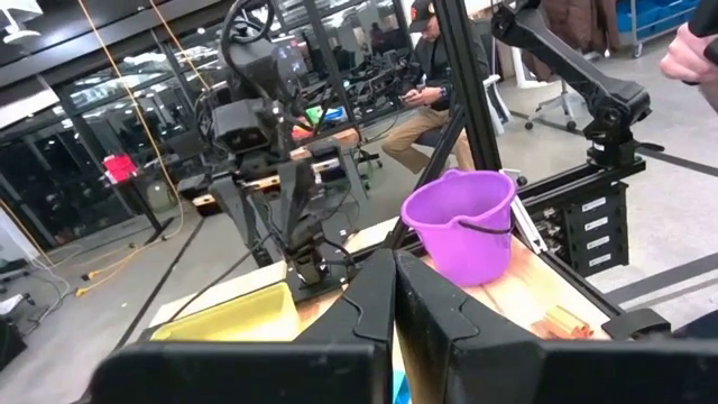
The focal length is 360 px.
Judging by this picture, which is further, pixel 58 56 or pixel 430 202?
pixel 58 56

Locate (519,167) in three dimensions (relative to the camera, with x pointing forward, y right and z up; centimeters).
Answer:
(269.7, 118.2, 28.2)

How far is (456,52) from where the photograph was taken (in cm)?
54.8

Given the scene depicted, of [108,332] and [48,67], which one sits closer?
[108,332]

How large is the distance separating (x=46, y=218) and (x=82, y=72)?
6.435 ft

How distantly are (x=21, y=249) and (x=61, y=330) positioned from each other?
2264 millimetres

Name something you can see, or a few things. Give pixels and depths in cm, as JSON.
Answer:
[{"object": "round purple cup", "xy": [460, 226], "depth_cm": 47.3}]

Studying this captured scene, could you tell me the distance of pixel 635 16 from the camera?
12.450 feet

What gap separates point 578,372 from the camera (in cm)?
3.5

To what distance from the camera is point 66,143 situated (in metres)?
4.42

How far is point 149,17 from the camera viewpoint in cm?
409.9

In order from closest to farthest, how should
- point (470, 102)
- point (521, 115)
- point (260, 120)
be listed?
point (260, 120) < point (470, 102) < point (521, 115)

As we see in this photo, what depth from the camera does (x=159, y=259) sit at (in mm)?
3757

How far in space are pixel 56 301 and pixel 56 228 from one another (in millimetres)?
1575

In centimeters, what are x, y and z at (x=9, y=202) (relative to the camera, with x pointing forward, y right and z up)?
(450.2, -440.6, 3.8)

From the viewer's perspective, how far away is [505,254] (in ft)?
1.75

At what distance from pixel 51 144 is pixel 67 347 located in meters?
2.91

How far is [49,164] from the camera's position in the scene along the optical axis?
4.46 metres
